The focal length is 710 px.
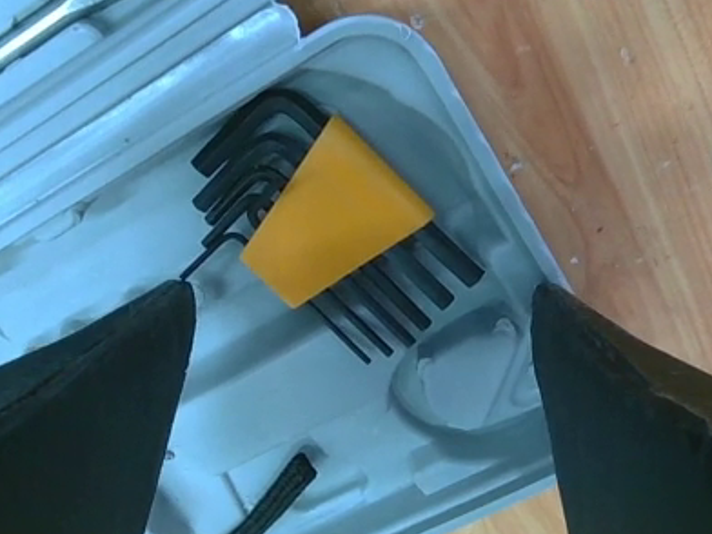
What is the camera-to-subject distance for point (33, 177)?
13.6 centimetres

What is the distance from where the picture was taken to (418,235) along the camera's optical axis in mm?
149

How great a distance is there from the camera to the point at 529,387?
0.581 ft

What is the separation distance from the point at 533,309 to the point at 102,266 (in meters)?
0.096

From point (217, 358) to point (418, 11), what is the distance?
90 mm

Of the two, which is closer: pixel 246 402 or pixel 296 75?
pixel 296 75

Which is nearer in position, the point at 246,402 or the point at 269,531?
the point at 246,402

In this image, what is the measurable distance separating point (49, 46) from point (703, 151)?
0.138 metres

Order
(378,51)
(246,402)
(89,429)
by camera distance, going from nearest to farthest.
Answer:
(89,429) → (378,51) → (246,402)

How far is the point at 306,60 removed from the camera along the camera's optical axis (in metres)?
0.124

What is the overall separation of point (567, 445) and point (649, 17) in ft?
0.288

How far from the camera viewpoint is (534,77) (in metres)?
0.147

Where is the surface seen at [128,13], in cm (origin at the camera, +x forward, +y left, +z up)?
(12.4, 4.1, 4.5)

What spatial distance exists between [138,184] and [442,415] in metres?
0.090

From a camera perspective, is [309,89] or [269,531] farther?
[269,531]

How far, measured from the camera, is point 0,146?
13.3 cm

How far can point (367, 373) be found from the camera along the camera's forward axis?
0.558ft

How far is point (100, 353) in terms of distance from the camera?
4.17 inches

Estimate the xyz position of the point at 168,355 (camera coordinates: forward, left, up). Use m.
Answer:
(0.136, 0.035, -0.016)

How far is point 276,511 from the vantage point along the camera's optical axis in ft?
0.625

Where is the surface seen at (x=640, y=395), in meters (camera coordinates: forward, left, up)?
(0.088, -0.036, -0.016)

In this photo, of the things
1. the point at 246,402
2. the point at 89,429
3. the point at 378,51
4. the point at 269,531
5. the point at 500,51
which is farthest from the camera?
the point at 269,531

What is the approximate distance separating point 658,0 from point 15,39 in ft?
0.410
